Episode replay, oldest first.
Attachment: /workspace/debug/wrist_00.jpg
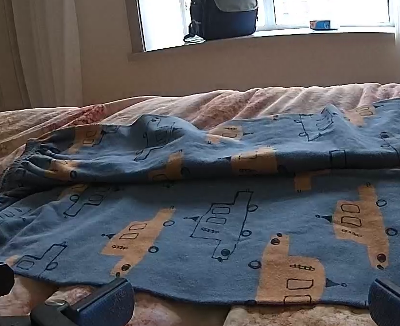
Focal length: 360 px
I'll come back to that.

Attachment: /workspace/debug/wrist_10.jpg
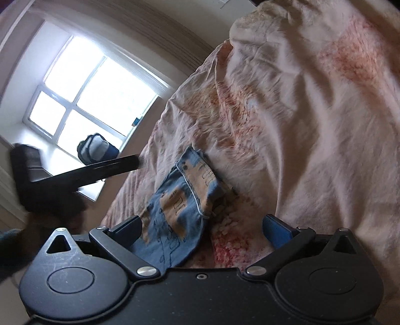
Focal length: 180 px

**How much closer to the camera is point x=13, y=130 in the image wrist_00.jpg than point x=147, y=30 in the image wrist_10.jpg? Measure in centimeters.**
57.3 centimetres

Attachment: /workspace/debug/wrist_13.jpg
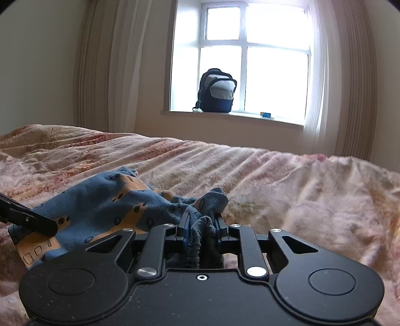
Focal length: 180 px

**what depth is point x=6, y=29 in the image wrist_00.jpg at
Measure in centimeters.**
About 191.5 centimetres

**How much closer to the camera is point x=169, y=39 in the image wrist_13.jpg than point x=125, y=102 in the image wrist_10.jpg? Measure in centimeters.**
59.9 centimetres

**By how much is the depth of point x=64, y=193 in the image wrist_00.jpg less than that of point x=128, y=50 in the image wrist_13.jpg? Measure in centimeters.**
116.5 centimetres

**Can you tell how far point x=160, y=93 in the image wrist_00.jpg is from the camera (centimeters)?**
About 189.4 centimetres

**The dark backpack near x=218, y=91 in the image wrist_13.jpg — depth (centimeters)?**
About 163.0 centimetres

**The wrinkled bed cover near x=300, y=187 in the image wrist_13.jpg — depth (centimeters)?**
About 28.2 centimetres

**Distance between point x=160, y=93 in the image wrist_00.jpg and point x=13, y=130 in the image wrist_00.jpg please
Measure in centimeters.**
About 131.4 centimetres

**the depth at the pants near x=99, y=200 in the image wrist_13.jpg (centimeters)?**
About 19.9 centimetres

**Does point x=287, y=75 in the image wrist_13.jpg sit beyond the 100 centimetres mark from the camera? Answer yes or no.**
Yes

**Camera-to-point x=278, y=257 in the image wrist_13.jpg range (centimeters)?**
About 6.9 centimetres

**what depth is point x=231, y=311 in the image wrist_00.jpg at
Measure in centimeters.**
About 19.4 centimetres

